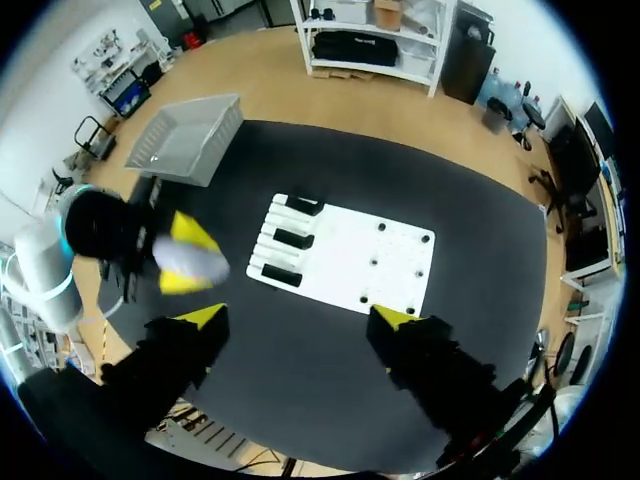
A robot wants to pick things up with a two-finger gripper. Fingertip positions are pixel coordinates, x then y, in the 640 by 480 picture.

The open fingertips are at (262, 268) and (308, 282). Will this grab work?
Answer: No

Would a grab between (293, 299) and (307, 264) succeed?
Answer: Yes

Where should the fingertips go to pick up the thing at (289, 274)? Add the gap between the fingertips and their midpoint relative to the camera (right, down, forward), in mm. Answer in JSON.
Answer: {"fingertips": [[281, 289], [288, 263]], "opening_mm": 43, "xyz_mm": [-35, 69, 332]}

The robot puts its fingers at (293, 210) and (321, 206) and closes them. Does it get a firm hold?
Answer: No

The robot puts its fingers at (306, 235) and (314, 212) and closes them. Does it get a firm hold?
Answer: No

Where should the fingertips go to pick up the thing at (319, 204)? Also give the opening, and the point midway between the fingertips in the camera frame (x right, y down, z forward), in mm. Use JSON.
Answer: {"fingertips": [[301, 219], [310, 197]], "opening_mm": 43, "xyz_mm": [-1, -43, 361]}

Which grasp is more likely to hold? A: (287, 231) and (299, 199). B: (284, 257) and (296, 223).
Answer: B

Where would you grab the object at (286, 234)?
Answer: [[291, 254], [299, 229]]

